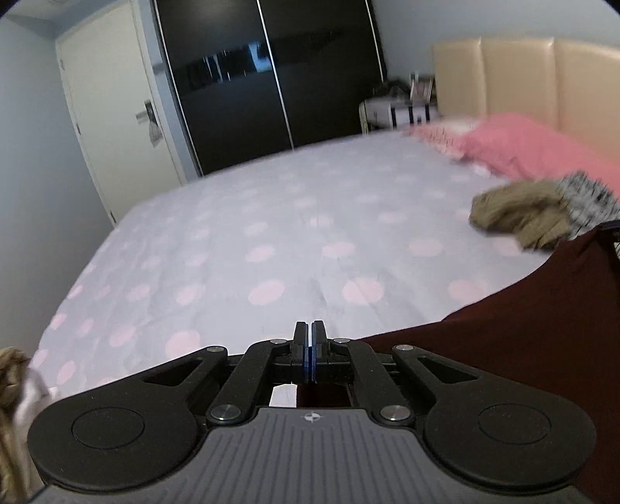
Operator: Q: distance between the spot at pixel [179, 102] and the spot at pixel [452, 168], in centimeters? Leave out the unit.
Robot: 206.7
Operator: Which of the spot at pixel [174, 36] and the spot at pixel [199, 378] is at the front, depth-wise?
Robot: spot at pixel [199, 378]
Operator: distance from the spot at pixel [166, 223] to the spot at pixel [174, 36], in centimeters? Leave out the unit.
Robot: 179.9
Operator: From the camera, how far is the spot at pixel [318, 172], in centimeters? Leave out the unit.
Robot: 108.0
